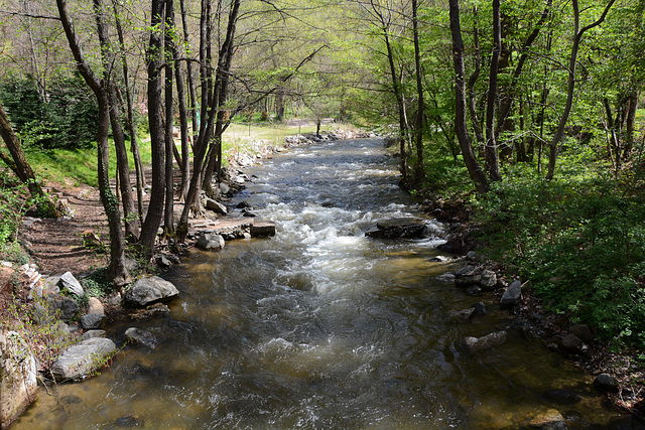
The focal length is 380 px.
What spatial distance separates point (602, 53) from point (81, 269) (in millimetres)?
12638

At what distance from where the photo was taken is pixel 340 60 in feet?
45.2

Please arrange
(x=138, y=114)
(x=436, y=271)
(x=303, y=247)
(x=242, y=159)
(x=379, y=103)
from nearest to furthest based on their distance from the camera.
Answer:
(x=436, y=271)
(x=303, y=247)
(x=138, y=114)
(x=379, y=103)
(x=242, y=159)

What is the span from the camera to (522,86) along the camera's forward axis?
9453 millimetres

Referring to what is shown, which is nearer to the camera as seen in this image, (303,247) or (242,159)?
(303,247)

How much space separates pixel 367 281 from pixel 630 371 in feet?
15.1

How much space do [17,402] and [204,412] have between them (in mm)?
2168

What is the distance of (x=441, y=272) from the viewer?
8.44 m

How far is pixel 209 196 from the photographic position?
46.9 feet

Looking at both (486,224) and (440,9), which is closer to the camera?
(486,224)

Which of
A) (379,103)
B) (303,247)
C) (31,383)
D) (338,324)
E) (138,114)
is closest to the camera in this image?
(31,383)

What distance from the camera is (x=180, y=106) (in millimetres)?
10719

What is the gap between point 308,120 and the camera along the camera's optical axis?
4281cm

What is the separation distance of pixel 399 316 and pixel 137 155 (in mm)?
7948

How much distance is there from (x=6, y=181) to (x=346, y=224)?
27.8 ft

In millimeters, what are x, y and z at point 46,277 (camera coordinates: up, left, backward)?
(-1103, 4867, -6711)

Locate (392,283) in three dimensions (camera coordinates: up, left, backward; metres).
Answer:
(-1.46, -1.49, -8.09)

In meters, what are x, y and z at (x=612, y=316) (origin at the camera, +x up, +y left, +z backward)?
(-1.26, -3.60, -4.72)

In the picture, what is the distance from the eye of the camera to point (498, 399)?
4.71 metres

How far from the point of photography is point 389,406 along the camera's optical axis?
4.74 meters

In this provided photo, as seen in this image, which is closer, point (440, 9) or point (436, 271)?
point (436, 271)

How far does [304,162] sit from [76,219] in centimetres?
1591

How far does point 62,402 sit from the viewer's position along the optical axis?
15.6 feet
